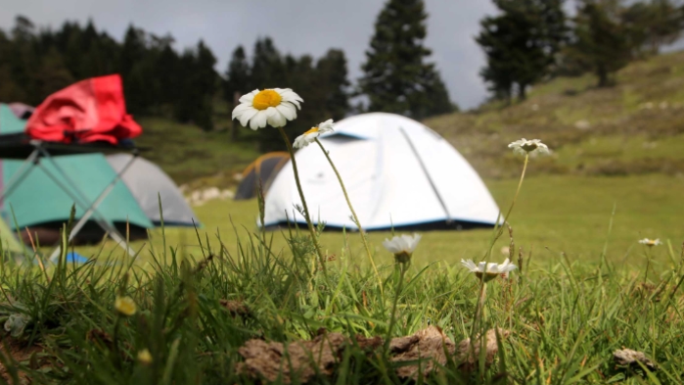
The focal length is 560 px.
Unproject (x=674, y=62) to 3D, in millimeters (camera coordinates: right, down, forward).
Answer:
(21545, -8442, 37139)

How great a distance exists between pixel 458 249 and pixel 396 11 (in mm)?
40978

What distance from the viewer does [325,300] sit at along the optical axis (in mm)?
1134

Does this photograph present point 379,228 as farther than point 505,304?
Yes

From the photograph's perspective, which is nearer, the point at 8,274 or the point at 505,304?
the point at 505,304

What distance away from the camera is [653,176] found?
13799mm

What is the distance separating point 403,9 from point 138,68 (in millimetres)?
22744

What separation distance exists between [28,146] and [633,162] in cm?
1555

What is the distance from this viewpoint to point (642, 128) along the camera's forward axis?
70.6ft

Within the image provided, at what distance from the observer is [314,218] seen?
7.18 meters

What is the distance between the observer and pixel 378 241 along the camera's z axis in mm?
5266

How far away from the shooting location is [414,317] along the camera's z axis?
1104 mm

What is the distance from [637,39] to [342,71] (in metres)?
20.6

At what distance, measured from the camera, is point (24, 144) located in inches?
140

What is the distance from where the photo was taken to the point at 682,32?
48.3 metres

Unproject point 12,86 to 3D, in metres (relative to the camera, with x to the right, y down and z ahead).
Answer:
(-21.26, -6.81, 35.59)

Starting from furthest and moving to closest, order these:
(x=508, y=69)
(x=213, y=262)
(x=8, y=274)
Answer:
(x=508, y=69)
(x=8, y=274)
(x=213, y=262)

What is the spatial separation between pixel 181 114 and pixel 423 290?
48345 mm

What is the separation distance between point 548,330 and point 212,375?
717 mm

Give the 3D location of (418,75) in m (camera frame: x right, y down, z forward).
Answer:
(5.54, -8.47, 41.09)

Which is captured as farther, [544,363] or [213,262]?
[213,262]

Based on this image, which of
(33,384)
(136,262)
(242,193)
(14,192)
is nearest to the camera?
(33,384)

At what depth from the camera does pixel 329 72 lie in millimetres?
42969
